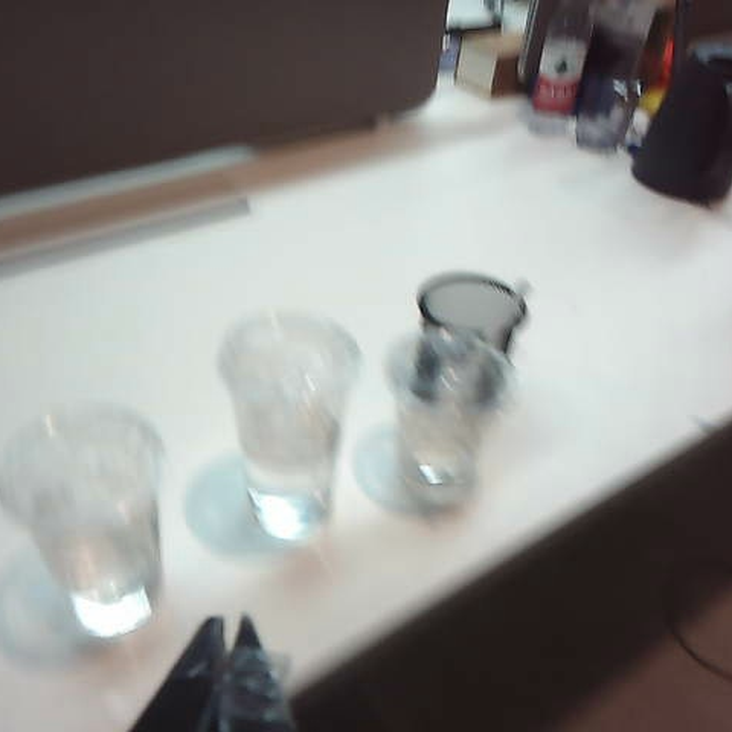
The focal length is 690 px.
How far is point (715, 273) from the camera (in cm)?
82.7
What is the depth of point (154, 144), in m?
0.95
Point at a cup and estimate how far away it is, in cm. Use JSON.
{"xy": [78, 471], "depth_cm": 41.0}
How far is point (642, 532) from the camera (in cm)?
141.0
